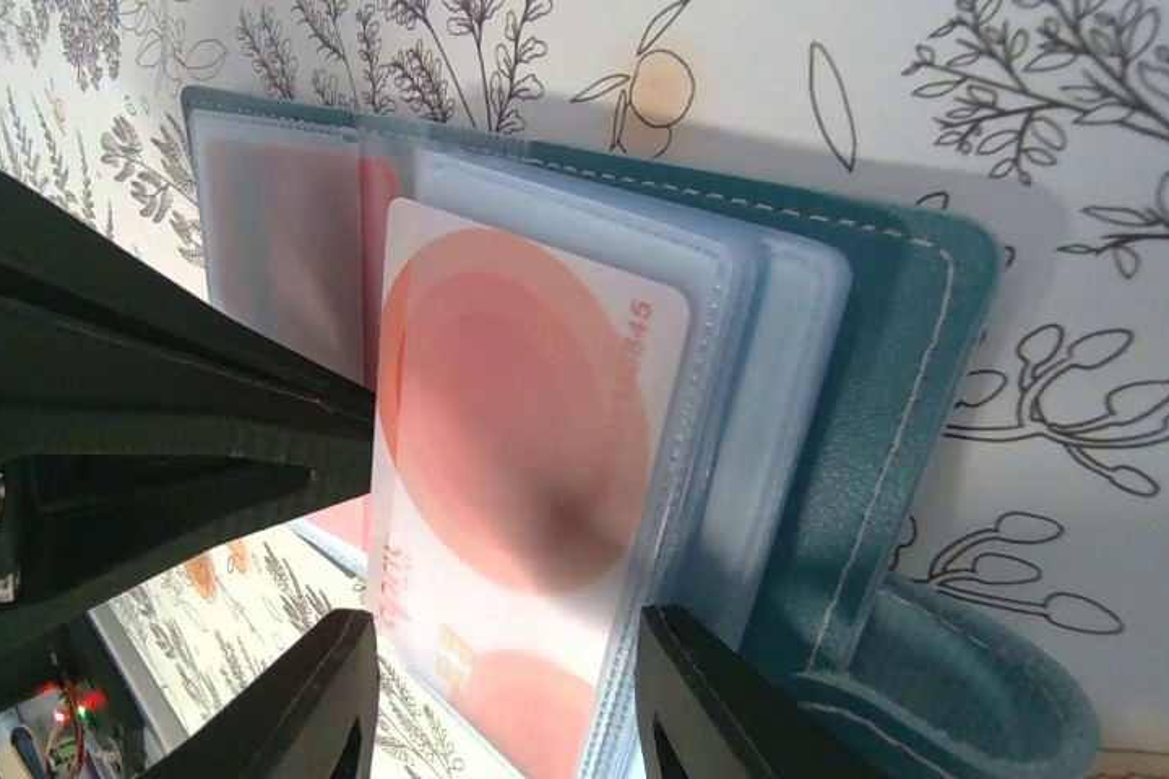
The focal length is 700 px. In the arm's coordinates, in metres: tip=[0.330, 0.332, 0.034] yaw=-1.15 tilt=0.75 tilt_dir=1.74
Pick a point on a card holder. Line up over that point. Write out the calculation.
Card holder: at (1007, 729)
Where the gripper would land: (555, 617)
Offset right in the image ≈ 0.052 m
Offset up in the image ≈ 0.000 m
Image right, in the arm's axes = (cos(yaw), sin(yaw)) = (cos(-1.15), sin(-1.15)) = (0.408, -0.913)
Image up, in the arm's axes = (-sin(yaw), cos(yaw)) = (0.913, 0.408)
Move = offset right × image right + offset up × image up = 0.052 × (0.408, -0.913) + 0.000 × (0.913, 0.408) = (0.021, -0.047) m
Goal = tip + move = (0.330, 0.332) + (0.021, -0.047) = (0.351, 0.285) m
Length of the move = √(0.021² + (-0.047)²) = 0.051 m
Lined up before the move (within 0.02 m)? 0.051 ≥ 0.02, so no
